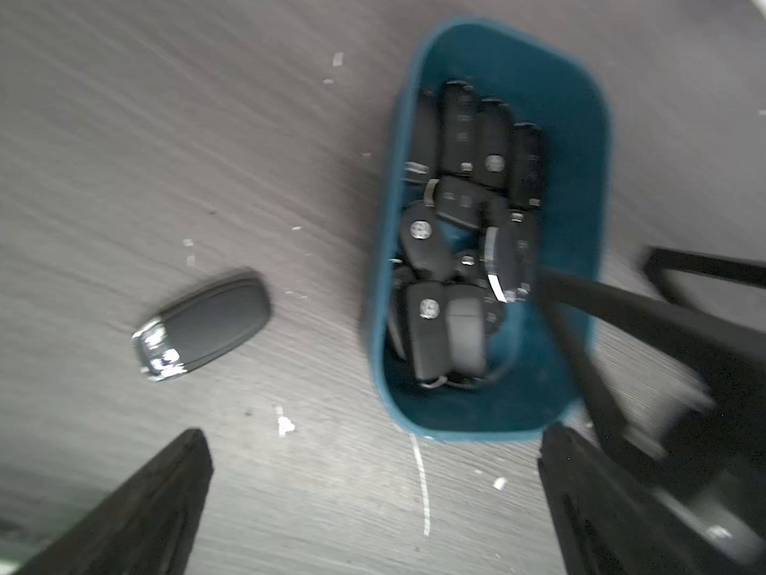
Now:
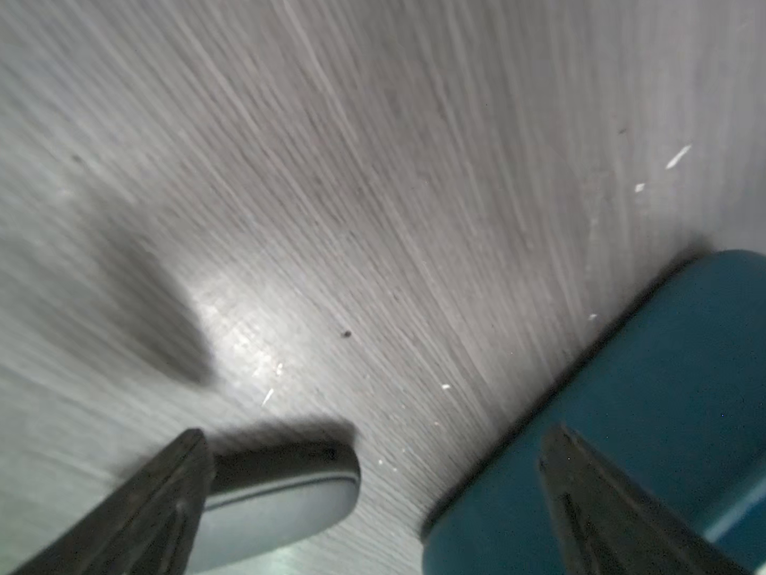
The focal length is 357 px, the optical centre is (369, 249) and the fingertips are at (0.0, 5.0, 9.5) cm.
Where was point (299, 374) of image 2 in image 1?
[201, 242]
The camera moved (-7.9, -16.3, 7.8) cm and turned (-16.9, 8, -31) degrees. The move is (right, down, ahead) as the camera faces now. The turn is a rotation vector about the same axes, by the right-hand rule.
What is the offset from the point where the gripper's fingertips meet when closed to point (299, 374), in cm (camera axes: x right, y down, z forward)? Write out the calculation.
Same point in image 1: (201, 242)
Lens distortion: small
Corrected for the turn = (201, 242) rotated by (16.9, -8, 31) degrees = (182, 14)
Shift in y = 14 - 374 = -360 px
Pixels from centre = 14 - 249 = -235 px
Depth = (focal length * move down - pixels from centre * move ahead) / shift = (357 * (-16.3) - (-235) * 7.8) / (-360) = (-5819.1 - (-1833)) / (-360) = -3986.1 / (-360) = 11.1 cm
Right of the camera ~ -2.2 cm
Down from the camera ~ 3.7 cm
Offset = (right, down, depth) - fingertips = (-2.2, 3.7, 11.1) - (0.0, 5.0, 9.5) = (-2.2, -1.3, 1.6) cm
If I closed now, would that point be between the fingertips? no
